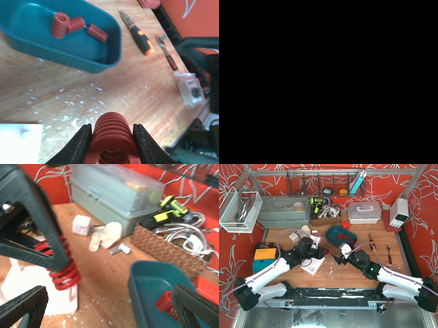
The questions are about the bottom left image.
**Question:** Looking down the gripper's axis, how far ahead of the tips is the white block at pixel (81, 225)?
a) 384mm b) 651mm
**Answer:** a

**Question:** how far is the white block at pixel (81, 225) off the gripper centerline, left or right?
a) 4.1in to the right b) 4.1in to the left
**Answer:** b

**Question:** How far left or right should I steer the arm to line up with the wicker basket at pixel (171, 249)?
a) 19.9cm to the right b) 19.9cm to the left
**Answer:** a

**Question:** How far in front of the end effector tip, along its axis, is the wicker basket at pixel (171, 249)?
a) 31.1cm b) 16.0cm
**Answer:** a

